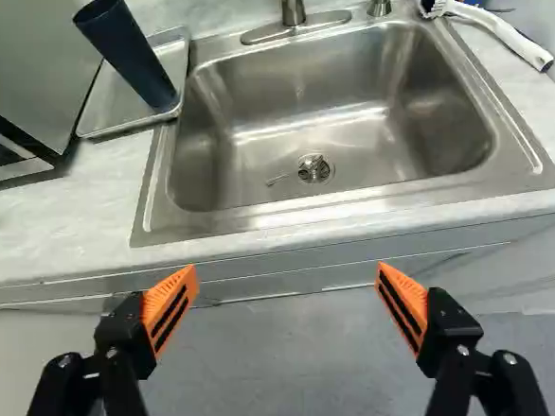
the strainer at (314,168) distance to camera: 622 millimeters
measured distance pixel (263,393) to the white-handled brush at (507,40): 1274 millimeters
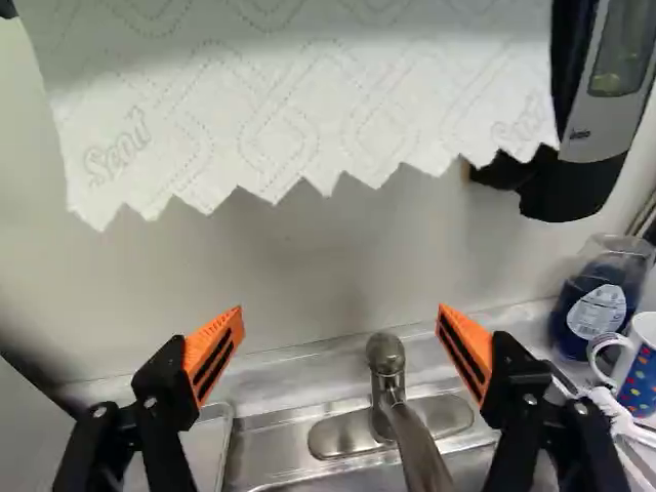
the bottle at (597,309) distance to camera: 353 millimeters
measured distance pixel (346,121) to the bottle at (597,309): 477 millimeters
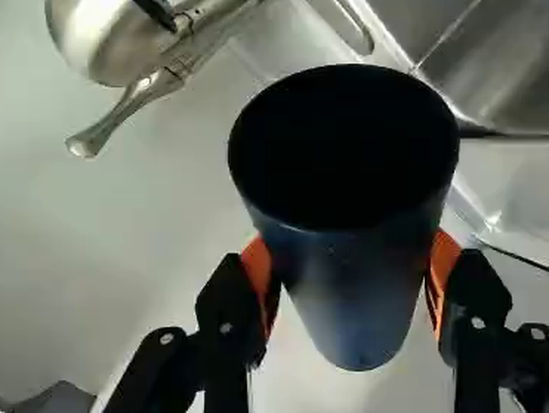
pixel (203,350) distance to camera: 132 millimeters
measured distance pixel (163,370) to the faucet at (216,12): 281 millimeters
